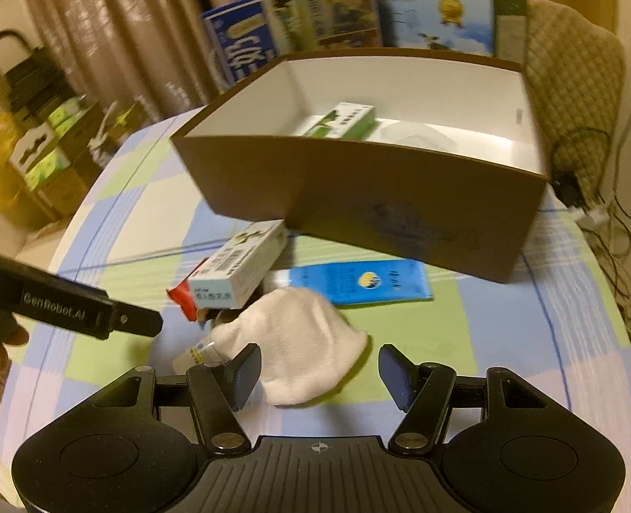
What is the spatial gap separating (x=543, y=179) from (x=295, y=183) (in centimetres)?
19.2

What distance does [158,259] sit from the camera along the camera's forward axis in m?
0.356

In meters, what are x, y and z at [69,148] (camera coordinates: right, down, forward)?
(-0.984, -0.453, 0.908)

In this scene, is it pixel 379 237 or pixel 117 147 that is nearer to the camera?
pixel 379 237

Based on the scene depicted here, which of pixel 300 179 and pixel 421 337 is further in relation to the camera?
pixel 300 179

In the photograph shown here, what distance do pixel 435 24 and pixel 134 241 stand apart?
22.16 inches

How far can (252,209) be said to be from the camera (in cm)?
33.1

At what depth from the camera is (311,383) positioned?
0.205 m

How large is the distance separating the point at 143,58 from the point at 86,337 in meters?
1.639

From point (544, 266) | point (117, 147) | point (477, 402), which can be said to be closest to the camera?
point (477, 402)

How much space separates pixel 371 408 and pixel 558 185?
2.521ft

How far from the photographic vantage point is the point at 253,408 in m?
0.219

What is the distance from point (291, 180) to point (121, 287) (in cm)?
26.2

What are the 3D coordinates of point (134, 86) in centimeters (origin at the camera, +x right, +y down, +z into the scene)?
(-101.7, -97.6, 135.5)

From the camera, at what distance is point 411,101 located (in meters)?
0.386

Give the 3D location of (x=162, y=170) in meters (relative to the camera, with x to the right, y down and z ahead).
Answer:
(-0.273, -0.158, 0.499)

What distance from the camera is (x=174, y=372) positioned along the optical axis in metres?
0.252

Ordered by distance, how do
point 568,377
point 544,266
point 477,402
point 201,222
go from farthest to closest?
point 201,222, point 544,266, point 568,377, point 477,402

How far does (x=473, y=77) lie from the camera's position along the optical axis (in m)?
0.310

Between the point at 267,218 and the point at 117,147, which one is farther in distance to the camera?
the point at 117,147

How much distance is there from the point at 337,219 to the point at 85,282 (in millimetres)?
378

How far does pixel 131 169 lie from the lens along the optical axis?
0.545 metres

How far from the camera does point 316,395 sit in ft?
0.675
